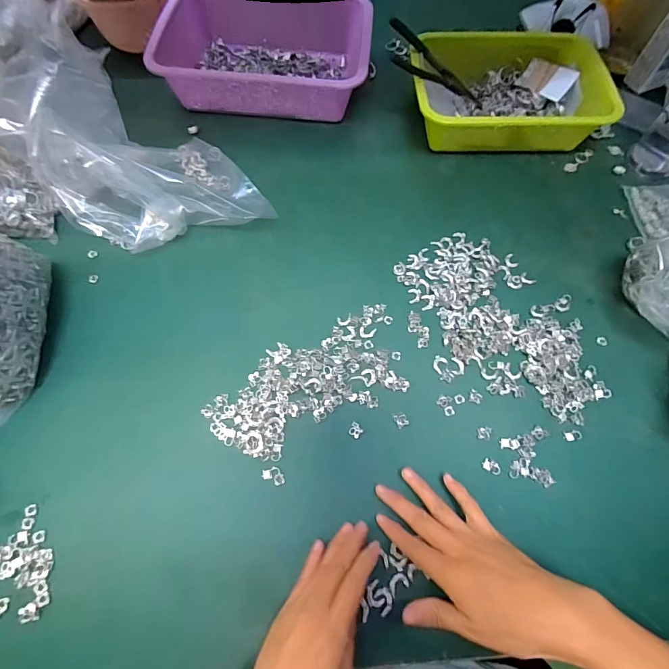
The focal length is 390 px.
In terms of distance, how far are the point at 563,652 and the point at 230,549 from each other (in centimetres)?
26.2

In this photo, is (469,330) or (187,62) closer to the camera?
(469,330)

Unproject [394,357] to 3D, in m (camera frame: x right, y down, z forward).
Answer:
(0.067, 0.025, 0.430)

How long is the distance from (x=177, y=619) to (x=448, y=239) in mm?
485

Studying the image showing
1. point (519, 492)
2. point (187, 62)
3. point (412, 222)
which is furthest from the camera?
point (187, 62)

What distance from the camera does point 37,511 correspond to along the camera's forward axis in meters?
0.359

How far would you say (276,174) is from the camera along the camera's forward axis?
0.539 m

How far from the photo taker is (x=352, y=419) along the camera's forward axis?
0.399 meters

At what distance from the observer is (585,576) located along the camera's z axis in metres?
0.342

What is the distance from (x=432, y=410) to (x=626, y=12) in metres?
0.697

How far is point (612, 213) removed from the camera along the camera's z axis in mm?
528

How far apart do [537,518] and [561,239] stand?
1.117 feet

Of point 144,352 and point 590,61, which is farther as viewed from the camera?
point 590,61

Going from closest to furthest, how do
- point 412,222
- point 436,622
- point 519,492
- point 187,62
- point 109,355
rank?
point 436,622
point 519,492
point 109,355
point 412,222
point 187,62

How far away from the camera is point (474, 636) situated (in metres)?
0.277

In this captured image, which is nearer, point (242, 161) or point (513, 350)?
point (513, 350)

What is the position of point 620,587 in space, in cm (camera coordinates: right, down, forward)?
(24.9, 22.0, 34.0)

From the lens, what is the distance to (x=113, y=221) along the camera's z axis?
1.563 ft

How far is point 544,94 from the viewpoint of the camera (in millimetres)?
572

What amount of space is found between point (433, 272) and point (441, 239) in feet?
0.175

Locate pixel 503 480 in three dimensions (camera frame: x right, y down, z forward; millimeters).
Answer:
(162, 140, 376)

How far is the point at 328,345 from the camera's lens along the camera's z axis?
0.435m

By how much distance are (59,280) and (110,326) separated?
8.8cm
